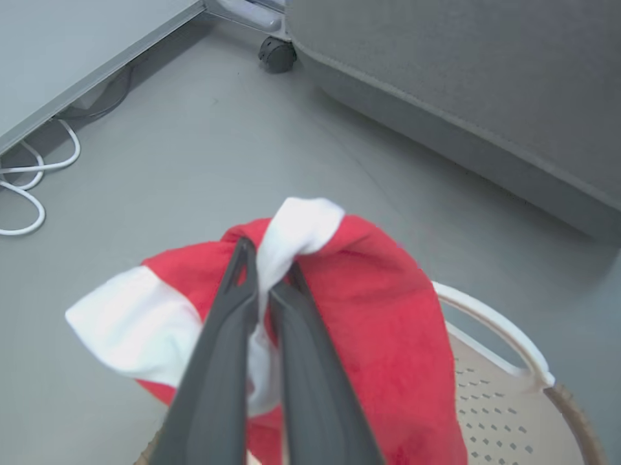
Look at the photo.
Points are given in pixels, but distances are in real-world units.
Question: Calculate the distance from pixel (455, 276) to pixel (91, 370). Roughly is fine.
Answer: approx. 17in

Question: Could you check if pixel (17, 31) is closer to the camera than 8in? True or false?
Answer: false

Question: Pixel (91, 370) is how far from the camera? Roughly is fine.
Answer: approx. 13in

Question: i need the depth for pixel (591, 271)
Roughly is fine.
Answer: approx. 16in

